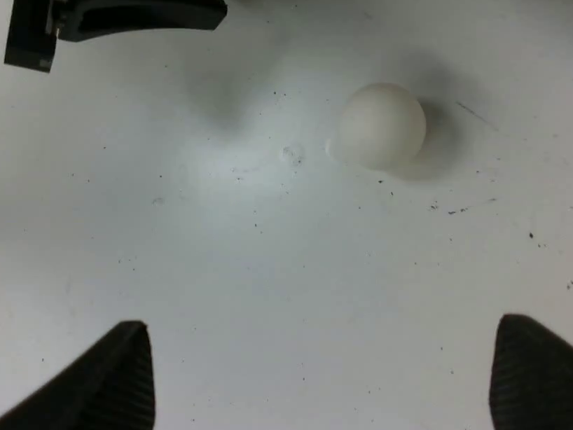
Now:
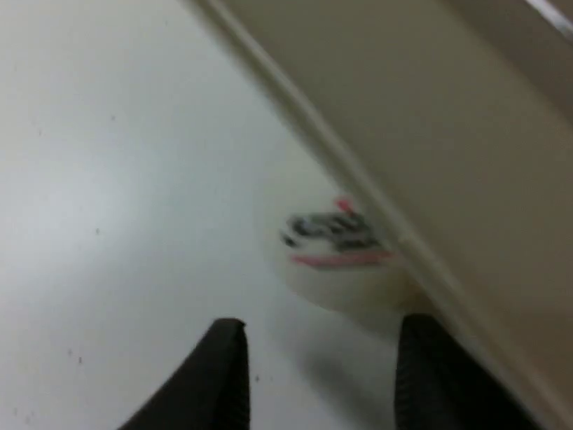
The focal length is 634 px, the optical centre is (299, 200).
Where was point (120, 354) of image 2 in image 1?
[273, 46]
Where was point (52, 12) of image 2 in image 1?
out of view
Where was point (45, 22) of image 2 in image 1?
out of view
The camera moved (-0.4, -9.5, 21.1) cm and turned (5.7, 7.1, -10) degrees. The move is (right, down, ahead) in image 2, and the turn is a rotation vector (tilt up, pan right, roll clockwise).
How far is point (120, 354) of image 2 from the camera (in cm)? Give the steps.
Same point in image 1: (273, 46)
Lens distortion: small
With the camera's turn undone = (273, 46) rotated by (-5.7, -7.1, 10) degrees = (217, 101)
Shift in y = 101 - 354 = -253 px
Pixels from centre = 101 - 200 = -99 px
Depth = (focal length * move down - pixels from centre * move ahead) / shift = (634 * (-9.5) - (-99) * 21.1) / (-253) = (-6023 - (-2088.9)) / (-253) = -3934.1 / (-253) = 15.5 cm
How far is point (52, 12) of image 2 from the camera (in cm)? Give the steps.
Same point in image 1: out of view, so can't triangulate
Depth ~ 19.1 cm
